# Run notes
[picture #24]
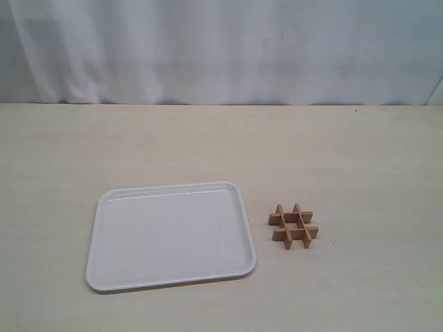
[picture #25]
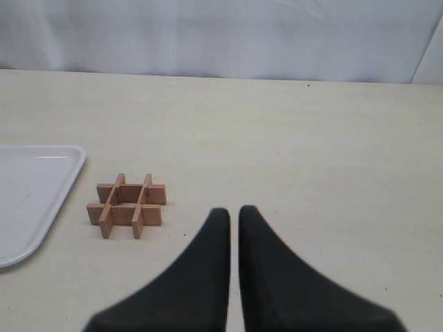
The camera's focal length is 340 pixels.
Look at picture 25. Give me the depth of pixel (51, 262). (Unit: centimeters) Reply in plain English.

Pixel (51, 262) has a depth from the camera of 32.6cm.

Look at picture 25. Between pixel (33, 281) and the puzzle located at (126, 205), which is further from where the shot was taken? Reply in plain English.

Of the puzzle located at (126, 205) and pixel (33, 281), the one with the larger depth is the puzzle located at (126, 205).

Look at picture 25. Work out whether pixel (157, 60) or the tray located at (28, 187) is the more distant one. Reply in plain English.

Out of pixel (157, 60) and the tray located at (28, 187), the one further from the camera is pixel (157, 60).

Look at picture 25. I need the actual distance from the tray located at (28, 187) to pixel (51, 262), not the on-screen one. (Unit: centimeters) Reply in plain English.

Taking depth into account, the tray located at (28, 187) and pixel (51, 262) are 12.1cm apart.

